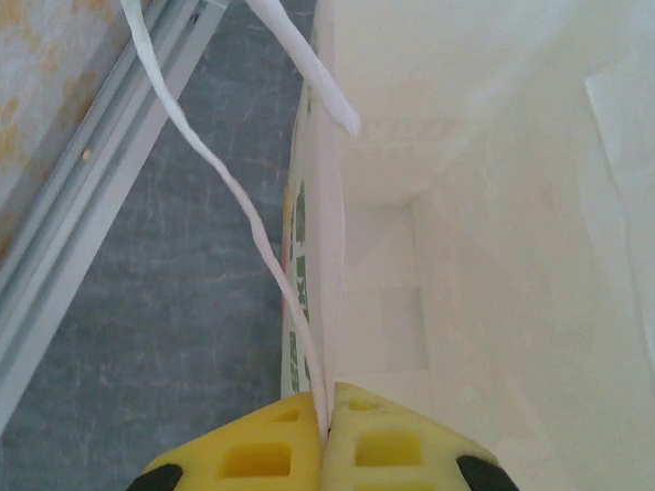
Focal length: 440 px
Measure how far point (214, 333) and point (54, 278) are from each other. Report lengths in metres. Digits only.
0.125
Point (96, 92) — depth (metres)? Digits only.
0.393
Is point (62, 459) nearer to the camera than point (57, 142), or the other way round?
point (62, 459)
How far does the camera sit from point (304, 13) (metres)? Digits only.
0.391
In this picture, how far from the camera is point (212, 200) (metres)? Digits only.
0.347
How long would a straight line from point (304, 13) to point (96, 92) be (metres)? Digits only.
0.202
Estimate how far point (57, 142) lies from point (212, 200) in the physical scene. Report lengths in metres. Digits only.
0.150
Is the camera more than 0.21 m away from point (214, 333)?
Yes
